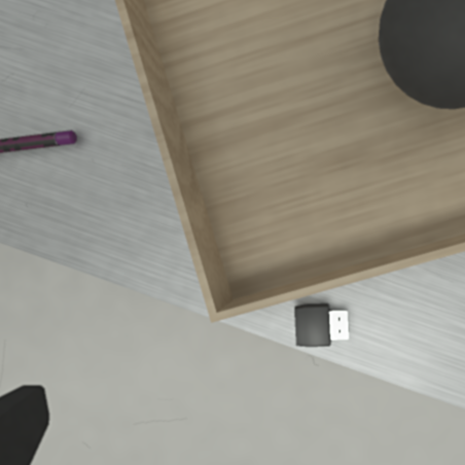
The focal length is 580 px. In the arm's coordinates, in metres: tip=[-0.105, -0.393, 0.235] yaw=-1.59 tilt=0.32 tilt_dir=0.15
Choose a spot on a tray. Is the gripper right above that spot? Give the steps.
Tray: pixel (359, 155)
Going straight down, the gripper lands at: (348, 278)
Offset right in the image ≈ 0.004 m
Offset up in the image ≈ 0.057 m
Image right, in the arm's axes = (cos(yaw), sin(yaw)) = (cos(-1.59), sin(-1.59)) = (-0.019, -1.000)
Image up, in the arm's axes = (-sin(yaw), cos(yaw)) = (1.000, -0.019)
Move = offset right × image right + offset up × image up = 0.004 × (-0.019, -1.000) + 0.057 × (1.000, -0.019) = (0.057, -0.005) m
Target = tip + move = (-0.105, -0.393) + (0.057, -0.005) = (-0.048, -0.398) m
Distance to move = √(0.057² + (-0.005)²) = 0.057 m
Lined up (within 0.02 m)? 0.057 ≥ 0.02, so no
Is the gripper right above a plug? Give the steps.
Plug: pixel (319, 325)
Going straight down, the gripper lands at: (348, 278)
Offset right in the image ≈ -0.014 m
Offset up in the image ≈ -0.027 m
Image right, in the arm's axes = (cos(yaw), sin(yaw)) = (cos(-1.59), sin(-1.59)) = (-0.019, -1.000)
Image up, in the arm's axes = (-sin(yaw), cos(yaw)) = (1.000, -0.019)
Move = offset right × image right + offset up × image up = -0.014 × (-0.019, -1.000) + (-0.027) × (1.000, -0.019) = (-0.027, 0.015) m
Target = tip + move = (-0.105, -0.393) + (-0.027, 0.015) = (-0.132, -0.378) m
Distance to move = √((-0.027)² + 0.015²) = 0.031 m
Lined up (within 0.02 m)? 0.031 ≥ 0.02, so no
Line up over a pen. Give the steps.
Pen: pixel (10, 144)
Going straight down, the gripper lands at: (348, 278)
Offset right in the image ≈ -0.174 m
Offset up in the image ≈ 0.062 m
Image right, in the arm's axes = (cos(yaw), sin(yaw)) = (cos(-1.59), sin(-1.59)) = (-0.019, -1.000)
Image up, in the arm's axes = (-sin(yaw), cos(yaw)) = (1.000, -0.019)
Move = offset right × image right + offset up × image up = -0.174 × (-0.019, -1.000) + 0.062 × (1.000, -0.019) = (0.065, 0.173) m
Target = tip + move = (-0.105, -0.393) + (0.065, 0.173) = (-0.040, -0.220) m
Distance to move = √(0.065² + 0.173²) = 0.185 m
Lined up before moving (within 0.02 m)? 0.185 ≥ 0.02, so no
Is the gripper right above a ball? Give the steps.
Ball: pixel (455, 30)
Going straight down, the gripper lands at: (348, 278)
Offset right in the image ≈ 0.040 m
Offset up in the image ≈ 0.100 m
Image right, in the arm's axes = (cos(yaw), sin(yaw)) = (cos(-1.59), sin(-1.59)) = (-0.019, -1.000)
Image up, in the arm's axes = (-sin(yaw), cos(yaw)) = (1.000, -0.019)
Move = offset right × image right + offset up × image up = 0.040 × (-0.019, -1.000) + 0.100 × (1.000, -0.019) = (0.099, -0.042) m
Target = tip + move = (-0.105, -0.393) + (0.099, -0.042) = (-0.006, -0.435) m
Distance to move = √(0.099² + (-0.042)²) = 0.108 m
Lined up (within 0.02 m)? 0.108 ≥ 0.02, so no
